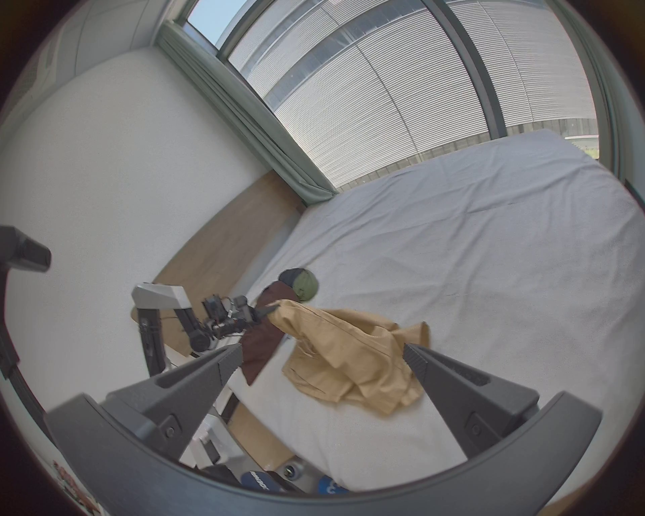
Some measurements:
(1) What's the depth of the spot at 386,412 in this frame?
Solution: 25.1 cm
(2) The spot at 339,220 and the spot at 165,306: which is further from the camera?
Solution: The spot at 339,220
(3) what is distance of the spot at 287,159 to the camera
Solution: 125.0 cm
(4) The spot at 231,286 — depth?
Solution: 101.0 cm
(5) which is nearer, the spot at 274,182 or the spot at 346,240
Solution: The spot at 346,240
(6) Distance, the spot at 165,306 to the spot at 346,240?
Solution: 72.2 cm
